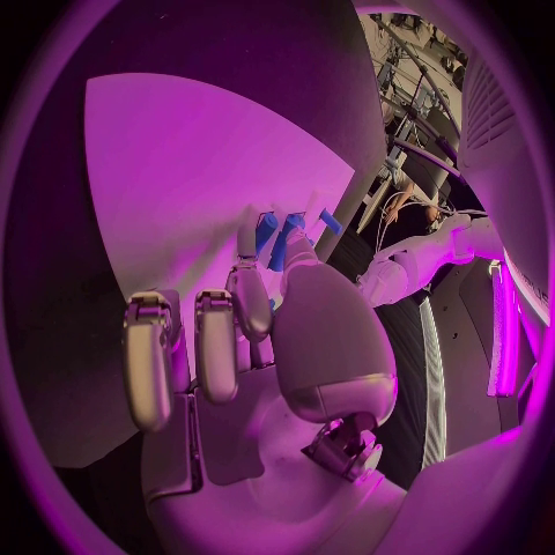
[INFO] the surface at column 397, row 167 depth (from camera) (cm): 87.6
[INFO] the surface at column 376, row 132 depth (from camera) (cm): 24.8
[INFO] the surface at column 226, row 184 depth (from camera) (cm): 10.0
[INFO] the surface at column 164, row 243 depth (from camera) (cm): 8.9
